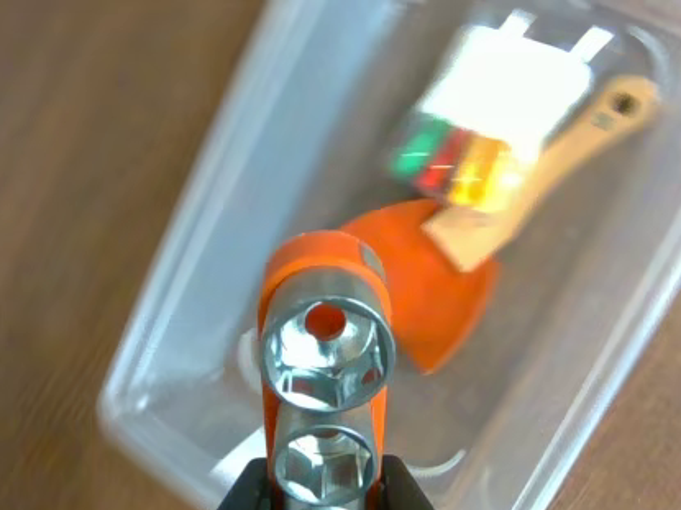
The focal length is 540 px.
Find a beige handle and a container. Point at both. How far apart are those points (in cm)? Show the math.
Beige handle: pixel (468, 232), depth ~ 28.6 cm
Container: pixel (489, 420), depth ~ 30.5 cm
Difference across the image ~ 10.7 cm
Depth difference = 30.5 - 28.6 = 1.9 cm
Distance = sqrt(difference across the image**2 + depth difference**2) = sqrt(10.7**2 + 1.9**2) = 10.9 cm
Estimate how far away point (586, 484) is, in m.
0.293
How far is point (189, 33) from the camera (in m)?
0.349
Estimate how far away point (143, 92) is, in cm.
35.6
